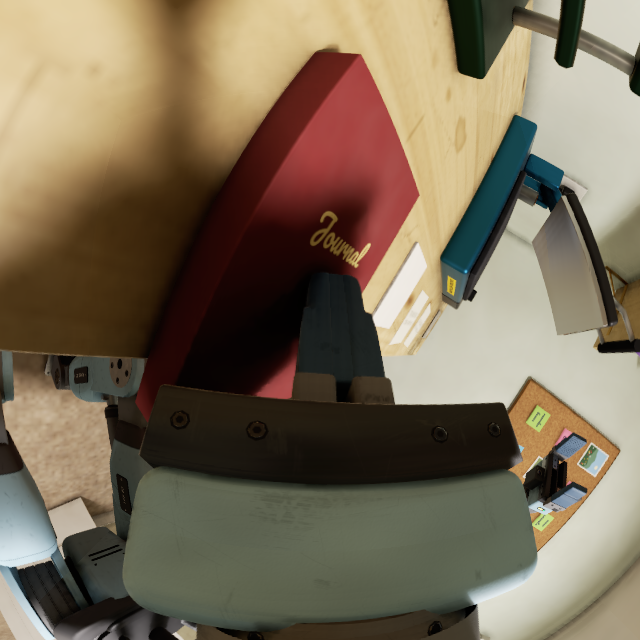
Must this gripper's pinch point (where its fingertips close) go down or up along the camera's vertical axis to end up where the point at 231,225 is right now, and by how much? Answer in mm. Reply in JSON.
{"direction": "up", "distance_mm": 22}

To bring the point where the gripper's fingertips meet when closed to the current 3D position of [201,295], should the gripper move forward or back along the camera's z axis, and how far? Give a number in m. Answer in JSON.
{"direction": "back", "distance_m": 0.048}

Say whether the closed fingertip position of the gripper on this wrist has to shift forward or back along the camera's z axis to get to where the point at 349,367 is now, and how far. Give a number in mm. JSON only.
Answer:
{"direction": "back", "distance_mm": 46}

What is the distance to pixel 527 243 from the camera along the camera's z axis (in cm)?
91.6

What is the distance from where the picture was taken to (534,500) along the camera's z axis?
33.9 centimetres

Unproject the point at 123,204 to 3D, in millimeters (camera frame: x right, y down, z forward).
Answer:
(-52, -30, 61)

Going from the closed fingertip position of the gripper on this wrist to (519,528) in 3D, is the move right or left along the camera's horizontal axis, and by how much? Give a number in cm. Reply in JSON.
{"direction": "right", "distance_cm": 4.3}

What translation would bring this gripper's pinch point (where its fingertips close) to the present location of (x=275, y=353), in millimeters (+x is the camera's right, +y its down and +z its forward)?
(-24, 21, 0)

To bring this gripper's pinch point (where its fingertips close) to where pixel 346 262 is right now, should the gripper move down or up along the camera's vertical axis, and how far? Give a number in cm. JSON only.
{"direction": "up", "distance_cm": 2.1}

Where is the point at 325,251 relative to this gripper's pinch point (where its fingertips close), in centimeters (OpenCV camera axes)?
(-0.2, -2.2, -1.5)

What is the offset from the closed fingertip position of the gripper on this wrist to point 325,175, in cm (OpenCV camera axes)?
(-0.2, -4.2, -4.2)

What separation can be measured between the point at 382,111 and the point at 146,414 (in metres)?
0.15

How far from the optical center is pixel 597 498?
25.53 inches

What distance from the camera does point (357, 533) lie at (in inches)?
1.80

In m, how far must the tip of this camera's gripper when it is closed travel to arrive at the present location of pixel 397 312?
0.24

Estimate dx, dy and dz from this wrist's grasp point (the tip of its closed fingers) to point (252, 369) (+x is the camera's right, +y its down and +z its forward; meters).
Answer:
(-0.033, 0.027, -0.008)

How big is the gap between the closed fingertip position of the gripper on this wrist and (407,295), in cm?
24.4

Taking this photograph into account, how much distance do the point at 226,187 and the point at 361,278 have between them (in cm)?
9.7

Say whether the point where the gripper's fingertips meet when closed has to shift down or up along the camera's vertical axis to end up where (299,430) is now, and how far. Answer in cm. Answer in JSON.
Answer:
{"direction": "down", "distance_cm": 3.0}

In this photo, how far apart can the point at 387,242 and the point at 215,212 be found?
107 mm
